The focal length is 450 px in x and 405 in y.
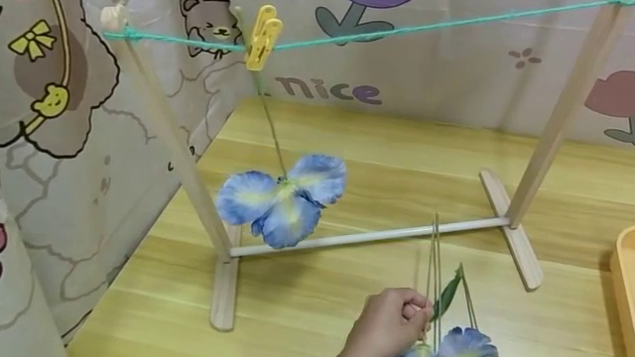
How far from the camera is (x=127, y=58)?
1.191 ft

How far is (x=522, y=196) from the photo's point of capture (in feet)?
1.985

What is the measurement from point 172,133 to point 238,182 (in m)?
0.279

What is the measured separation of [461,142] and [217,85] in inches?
18.15

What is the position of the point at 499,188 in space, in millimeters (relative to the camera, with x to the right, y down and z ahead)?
(295, 21, 714)

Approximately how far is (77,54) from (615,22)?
55.7 centimetres

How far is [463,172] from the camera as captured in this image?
2.507 feet

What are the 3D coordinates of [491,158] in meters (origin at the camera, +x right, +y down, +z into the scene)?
(0.312, -0.036, 0.787)

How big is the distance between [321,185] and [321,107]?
38.9 centimetres

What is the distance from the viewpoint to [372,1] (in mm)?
594

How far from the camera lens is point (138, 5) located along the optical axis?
0.600m

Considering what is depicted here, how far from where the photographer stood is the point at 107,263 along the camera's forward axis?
698mm

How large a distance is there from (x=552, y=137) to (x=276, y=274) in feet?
1.436

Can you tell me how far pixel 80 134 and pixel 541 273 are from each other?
0.629 meters

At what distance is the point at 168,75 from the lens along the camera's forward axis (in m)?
0.696

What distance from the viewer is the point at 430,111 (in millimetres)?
833

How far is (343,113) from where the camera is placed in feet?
2.891

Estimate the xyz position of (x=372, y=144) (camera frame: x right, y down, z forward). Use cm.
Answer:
(10.1, -6.7, 82.6)

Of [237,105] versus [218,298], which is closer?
[218,298]
